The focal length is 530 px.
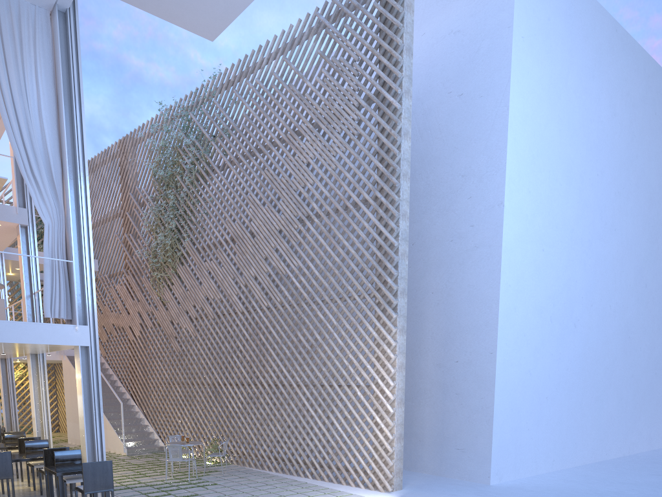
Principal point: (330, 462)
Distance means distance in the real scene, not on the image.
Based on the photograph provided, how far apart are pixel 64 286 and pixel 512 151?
3943mm

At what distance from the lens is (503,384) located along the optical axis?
194 inches

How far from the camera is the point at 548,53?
4755 millimetres

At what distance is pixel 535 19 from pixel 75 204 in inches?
165

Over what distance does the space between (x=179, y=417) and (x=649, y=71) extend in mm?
6868

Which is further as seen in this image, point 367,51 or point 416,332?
point 416,332

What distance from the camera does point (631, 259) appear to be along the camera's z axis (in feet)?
20.9

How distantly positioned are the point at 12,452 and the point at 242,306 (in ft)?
9.08

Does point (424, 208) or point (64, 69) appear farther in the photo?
point (424, 208)

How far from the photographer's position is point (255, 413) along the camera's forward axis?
19.1 ft

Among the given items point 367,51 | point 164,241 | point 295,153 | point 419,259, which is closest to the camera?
point 367,51

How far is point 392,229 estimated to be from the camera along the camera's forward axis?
4.37 m

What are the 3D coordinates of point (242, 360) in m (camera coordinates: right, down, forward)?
(-0.96, -1.11, 5.77)

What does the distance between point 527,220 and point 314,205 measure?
6.37ft

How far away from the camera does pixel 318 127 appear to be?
490 cm

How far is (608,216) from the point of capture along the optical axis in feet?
19.2

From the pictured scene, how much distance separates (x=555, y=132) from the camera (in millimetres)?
4983

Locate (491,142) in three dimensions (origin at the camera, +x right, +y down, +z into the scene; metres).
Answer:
(1.40, -2.79, 4.64)

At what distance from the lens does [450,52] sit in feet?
15.9

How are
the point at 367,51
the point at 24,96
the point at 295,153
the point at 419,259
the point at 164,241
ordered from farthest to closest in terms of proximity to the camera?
the point at 164,241 > the point at 419,259 > the point at 295,153 > the point at 367,51 > the point at 24,96

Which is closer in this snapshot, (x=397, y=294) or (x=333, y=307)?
(x=397, y=294)

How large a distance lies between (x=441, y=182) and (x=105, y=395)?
5143 mm

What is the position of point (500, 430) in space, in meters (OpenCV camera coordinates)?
(1.59, -0.30, 4.98)
